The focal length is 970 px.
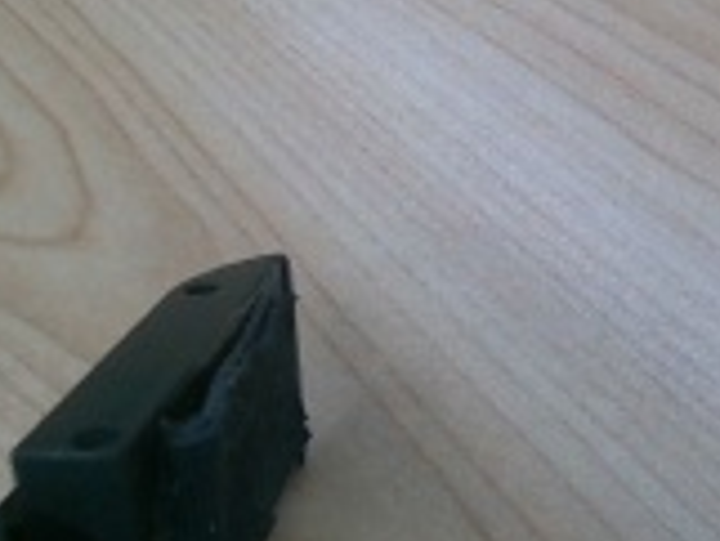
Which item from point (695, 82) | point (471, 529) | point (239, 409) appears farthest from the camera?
point (695, 82)

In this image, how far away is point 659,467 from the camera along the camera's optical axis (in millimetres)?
100

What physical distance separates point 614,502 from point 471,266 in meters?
0.032

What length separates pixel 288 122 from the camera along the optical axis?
0.425ft

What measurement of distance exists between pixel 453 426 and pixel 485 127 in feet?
0.132

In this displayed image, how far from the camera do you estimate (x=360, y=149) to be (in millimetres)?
126

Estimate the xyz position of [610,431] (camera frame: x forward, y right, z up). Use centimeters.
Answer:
(10.3, 2.7, -1.8)

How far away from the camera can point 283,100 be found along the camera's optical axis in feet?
0.432

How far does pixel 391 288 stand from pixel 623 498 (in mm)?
36

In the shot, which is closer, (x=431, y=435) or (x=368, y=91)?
(x=431, y=435)

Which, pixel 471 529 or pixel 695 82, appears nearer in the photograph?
pixel 471 529

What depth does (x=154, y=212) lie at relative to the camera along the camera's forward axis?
4.97 inches

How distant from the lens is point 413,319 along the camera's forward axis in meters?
0.113

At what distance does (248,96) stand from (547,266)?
0.154ft

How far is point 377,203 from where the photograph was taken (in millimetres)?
122

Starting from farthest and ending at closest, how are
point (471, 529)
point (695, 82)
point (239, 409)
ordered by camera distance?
point (695, 82) > point (471, 529) > point (239, 409)

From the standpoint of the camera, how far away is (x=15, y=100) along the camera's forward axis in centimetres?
13.8

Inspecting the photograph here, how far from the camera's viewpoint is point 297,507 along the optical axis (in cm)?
10.5

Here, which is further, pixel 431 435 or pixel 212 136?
pixel 212 136

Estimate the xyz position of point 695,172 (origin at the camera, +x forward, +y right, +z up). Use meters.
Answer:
(0.116, 0.042, 0.012)

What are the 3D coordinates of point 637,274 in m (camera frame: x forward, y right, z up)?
(0.111, 0.033, -0.001)
